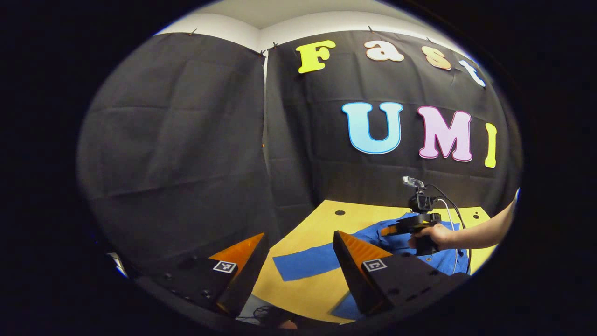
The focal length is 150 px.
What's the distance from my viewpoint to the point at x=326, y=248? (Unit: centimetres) 43.0 centimeters
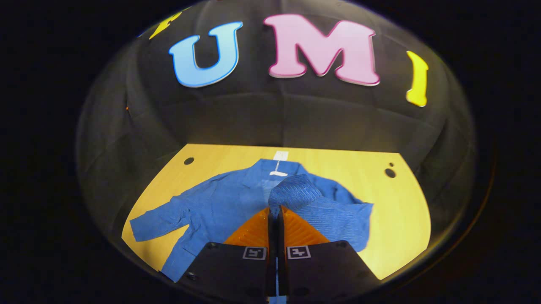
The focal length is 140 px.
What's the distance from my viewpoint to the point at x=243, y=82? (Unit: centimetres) 38.9 centimeters
